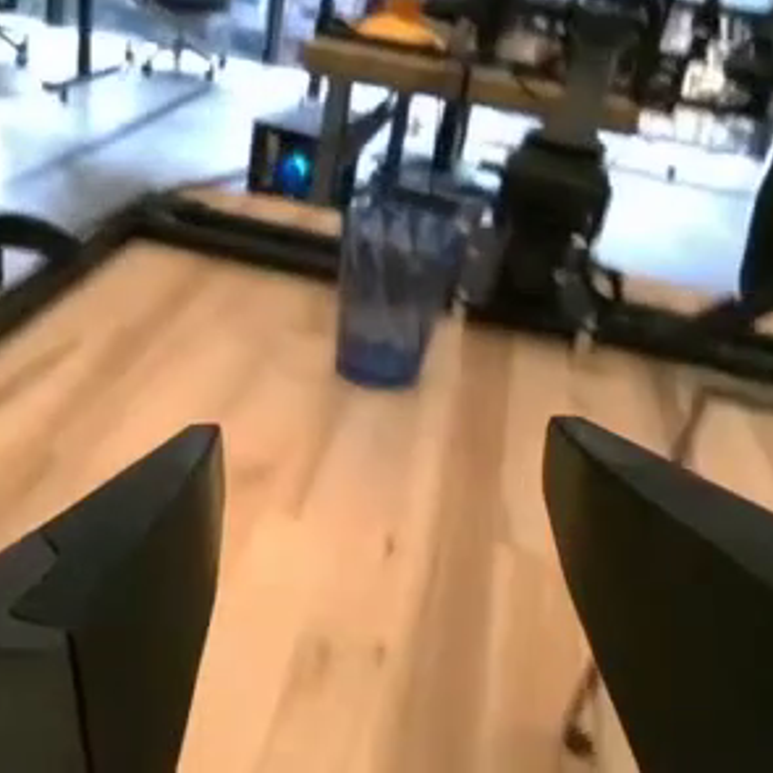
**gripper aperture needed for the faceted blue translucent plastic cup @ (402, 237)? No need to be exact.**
8 cm

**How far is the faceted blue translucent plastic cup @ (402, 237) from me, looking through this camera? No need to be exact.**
60 cm

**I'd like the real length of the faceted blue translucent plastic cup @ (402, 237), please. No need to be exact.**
14 cm

